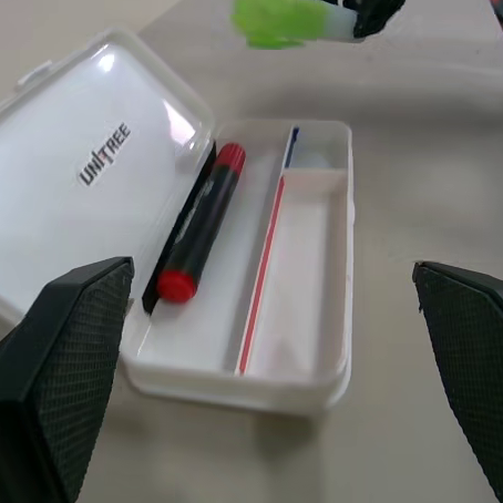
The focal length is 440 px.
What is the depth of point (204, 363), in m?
0.174
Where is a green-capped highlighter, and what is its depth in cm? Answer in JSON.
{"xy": [279, 29], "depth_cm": 22.0}
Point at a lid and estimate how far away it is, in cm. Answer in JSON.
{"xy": [74, 175], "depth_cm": 18.9}
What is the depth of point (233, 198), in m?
0.250
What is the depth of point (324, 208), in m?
0.237
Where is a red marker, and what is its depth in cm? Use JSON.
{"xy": [177, 280], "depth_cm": 19.0}
